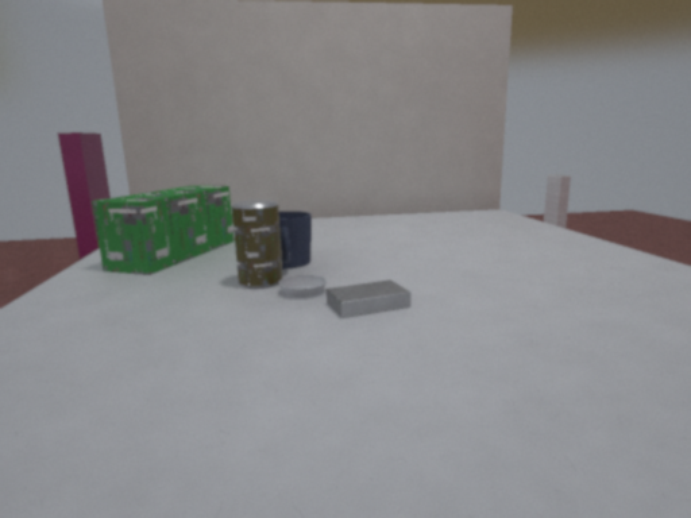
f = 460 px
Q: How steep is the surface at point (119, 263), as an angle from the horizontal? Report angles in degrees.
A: 90 degrees
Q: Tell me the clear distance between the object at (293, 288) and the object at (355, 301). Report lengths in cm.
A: 2.8cm
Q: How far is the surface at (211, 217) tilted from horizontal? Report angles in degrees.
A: 90 degrees
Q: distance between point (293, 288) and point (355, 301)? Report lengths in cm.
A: 14.1cm
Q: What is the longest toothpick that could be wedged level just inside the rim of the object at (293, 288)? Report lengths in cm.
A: 6.4cm
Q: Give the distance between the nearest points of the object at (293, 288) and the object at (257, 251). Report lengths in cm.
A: 1.7cm
